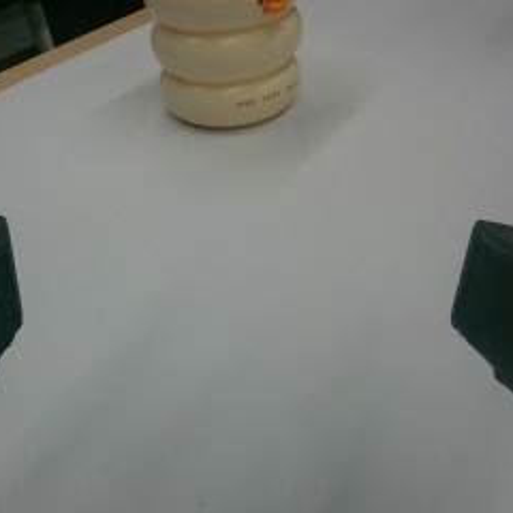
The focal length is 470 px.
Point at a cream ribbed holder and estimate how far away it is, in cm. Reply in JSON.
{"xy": [227, 41], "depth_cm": 28.2}
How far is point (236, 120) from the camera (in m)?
0.314
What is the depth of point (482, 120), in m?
0.304
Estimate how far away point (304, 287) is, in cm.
21.5
